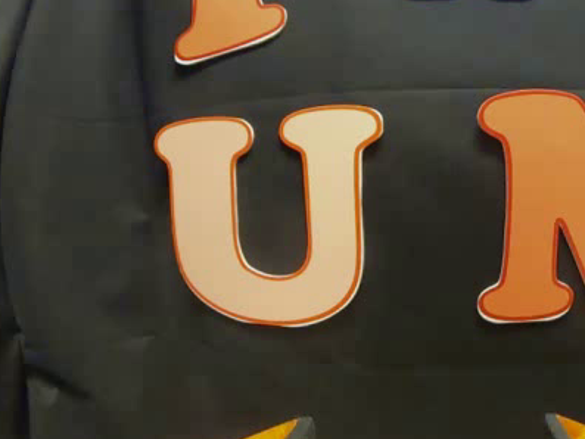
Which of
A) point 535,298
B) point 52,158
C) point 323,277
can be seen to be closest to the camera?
point 535,298

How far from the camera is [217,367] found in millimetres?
579

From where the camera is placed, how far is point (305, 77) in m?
0.520

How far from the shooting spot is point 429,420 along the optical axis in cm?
50.4

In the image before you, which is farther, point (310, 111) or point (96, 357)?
point (96, 357)

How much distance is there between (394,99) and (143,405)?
22.25 inches

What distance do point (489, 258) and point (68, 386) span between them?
0.610 metres

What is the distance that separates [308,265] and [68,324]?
36.5 centimetres

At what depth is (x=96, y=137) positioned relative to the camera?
2.013 feet

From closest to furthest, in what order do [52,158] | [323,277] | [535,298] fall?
[535,298], [323,277], [52,158]

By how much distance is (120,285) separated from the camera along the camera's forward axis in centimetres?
61.2

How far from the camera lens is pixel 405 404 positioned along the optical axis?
510 mm

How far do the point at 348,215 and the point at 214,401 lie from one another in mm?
336

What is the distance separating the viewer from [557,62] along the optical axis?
42.9 centimetres

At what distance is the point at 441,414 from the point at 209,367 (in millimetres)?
298

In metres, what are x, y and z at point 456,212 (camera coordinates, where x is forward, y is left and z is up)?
(0.471, -0.170, 0.008)

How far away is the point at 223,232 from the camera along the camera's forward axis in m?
0.560

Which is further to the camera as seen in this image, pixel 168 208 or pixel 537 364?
pixel 168 208

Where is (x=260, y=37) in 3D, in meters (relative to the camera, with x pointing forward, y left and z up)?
(0.540, 0.051, 0.249)

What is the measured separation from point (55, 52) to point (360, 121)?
1.592 feet

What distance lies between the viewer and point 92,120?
2.010 ft

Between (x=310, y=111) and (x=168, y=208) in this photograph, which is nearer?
(x=310, y=111)

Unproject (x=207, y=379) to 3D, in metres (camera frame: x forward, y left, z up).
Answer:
(0.586, 0.123, -0.233)
